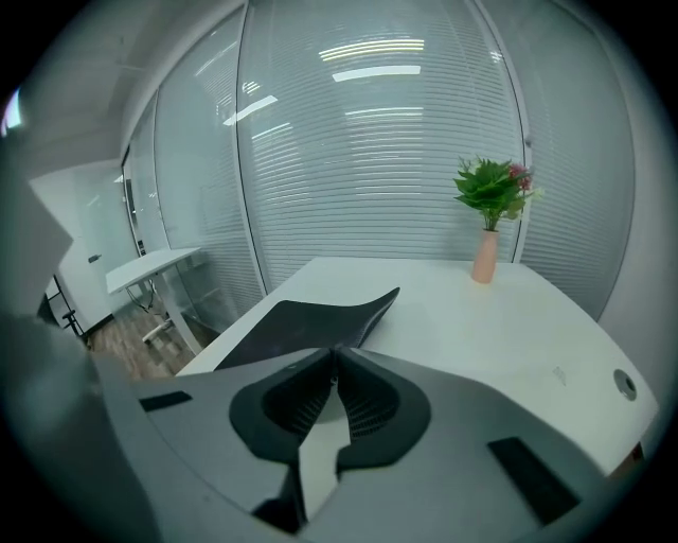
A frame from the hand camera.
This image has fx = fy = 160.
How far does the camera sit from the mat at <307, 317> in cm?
Its depth is about 28.9 cm.
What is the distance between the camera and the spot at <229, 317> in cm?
I'd estimate 108.4 cm.
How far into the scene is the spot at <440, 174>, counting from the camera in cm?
It's 41.3 cm away.
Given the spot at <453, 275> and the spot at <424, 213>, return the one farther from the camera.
The spot at <424, 213> is the more distant one.
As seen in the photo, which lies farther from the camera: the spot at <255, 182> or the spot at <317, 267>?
Looks like the spot at <255, 182>.
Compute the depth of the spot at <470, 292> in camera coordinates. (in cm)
Maybe 30.9 cm.
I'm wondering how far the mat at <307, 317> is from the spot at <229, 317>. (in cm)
116.1 cm
